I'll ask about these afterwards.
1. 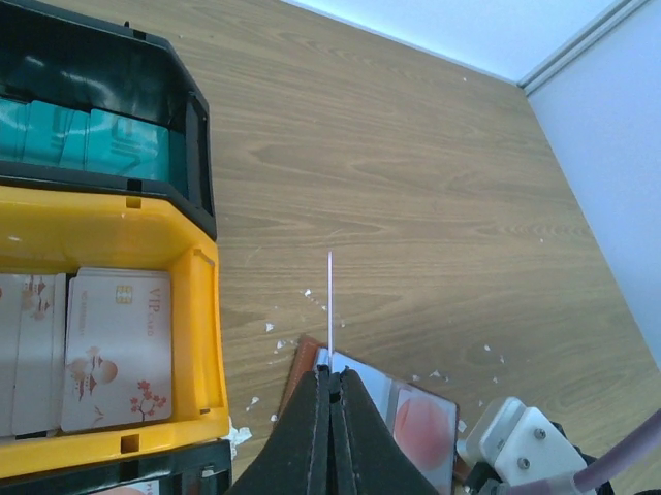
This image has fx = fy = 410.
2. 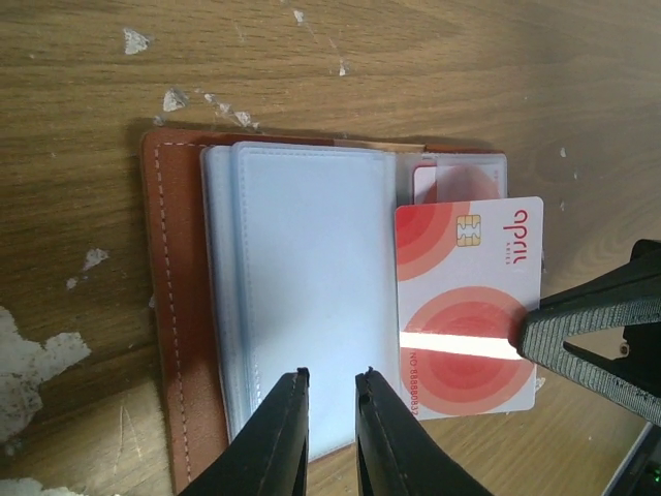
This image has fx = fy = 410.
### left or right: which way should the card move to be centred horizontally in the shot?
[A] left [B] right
[A]

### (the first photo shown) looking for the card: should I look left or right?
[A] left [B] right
[A]

